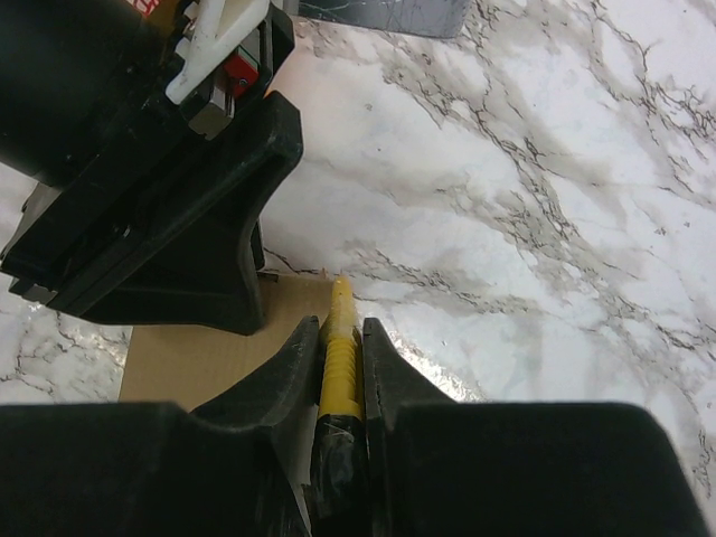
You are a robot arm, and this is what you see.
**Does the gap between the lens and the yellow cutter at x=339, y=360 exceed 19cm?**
no

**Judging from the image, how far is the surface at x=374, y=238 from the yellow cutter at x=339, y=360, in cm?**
16.3

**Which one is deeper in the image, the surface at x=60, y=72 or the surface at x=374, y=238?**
surface at x=374, y=238

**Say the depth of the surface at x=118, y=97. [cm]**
10.8

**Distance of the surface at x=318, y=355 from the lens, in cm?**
11.7

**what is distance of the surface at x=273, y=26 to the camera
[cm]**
13.9

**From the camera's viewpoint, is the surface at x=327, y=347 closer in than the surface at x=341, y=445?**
no

